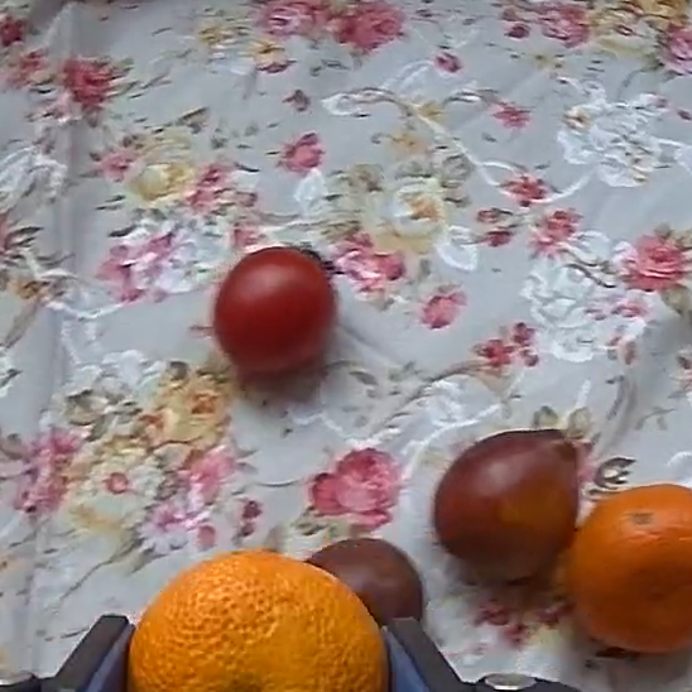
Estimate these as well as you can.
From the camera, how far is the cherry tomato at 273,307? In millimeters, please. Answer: 242 millimeters.
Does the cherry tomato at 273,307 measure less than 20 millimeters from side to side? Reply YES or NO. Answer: NO.
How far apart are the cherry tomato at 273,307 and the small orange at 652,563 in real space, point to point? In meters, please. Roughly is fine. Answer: 0.11 meters.
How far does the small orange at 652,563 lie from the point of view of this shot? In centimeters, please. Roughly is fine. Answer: 20 centimeters.
